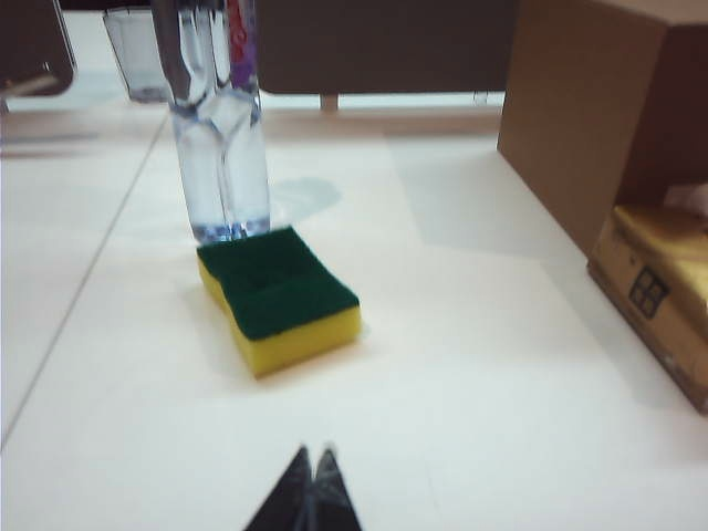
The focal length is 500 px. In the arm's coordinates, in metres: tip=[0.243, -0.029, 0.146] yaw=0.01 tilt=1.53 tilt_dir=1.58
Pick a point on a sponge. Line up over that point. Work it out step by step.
Sponge: pixel (280, 299)
Going straight down, the gripper lands: below the image
Offset right in the image: about -0.042 m
Offset up in the image: about 0.179 m
Image right, in the arm's axes = (cos(yaw), sin(yaw)) = (cos(0.01), sin(0.01)) = (1.000, 0.010)
Image up, in the arm's axes = (-sin(yaw), cos(yaw)) = (-0.010, 1.000)
Move = offset right * image right + offset up * image up = -0.042 * (1.000, 0.010) + 0.179 * (-0.010, 1.000) = (-0.044, 0.179) m
New position = tip + move = (0.243, -0.029) + (-0.044, 0.179) = (0.199, 0.150) m
Distance to move = sqrt((-0.044)^2 + 0.179^2) = 0.184 m
Already lined up (within 0.02 m)? 0.184 >= 0.02, so no
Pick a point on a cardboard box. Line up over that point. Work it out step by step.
Cardboard box: pixel (597, 123)
Going straight down, the gripper lands: below the image
Offset right in the image: about 0.174 m
Offset up in the image: about 0.305 m
Image right, in the arm's axes = (cos(yaw), sin(yaw)) = (cos(0.01), sin(0.01)) = (1.000, 0.010)
Image up, in the arm's axes = (-sin(yaw), cos(yaw)) = (-0.010, 1.000)
Move = offset right * image right + offset up * image up = 0.174 * (1.000, 0.010) + 0.305 * (-0.010, 1.000) = (0.171, 0.307) m
New position = tip + move = (0.243, -0.029) + (0.171, 0.307) = (0.414, 0.278) m
Distance to move = sqrt(0.171^2 + 0.307^2) = 0.351 m
Already lined up (within 0.02 m)? 0.351 >= 0.02, so no
